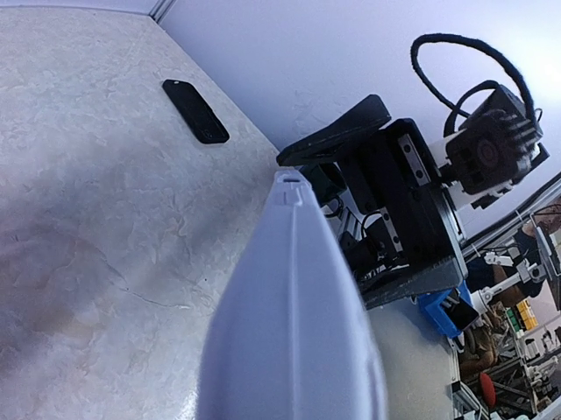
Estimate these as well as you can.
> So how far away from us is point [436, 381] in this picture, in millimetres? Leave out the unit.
580
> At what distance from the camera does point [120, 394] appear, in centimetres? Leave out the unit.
19.2
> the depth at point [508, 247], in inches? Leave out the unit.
25.6
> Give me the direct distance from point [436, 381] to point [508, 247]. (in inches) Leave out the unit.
15.1
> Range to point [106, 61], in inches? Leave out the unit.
16.2
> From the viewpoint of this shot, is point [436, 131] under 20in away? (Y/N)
N
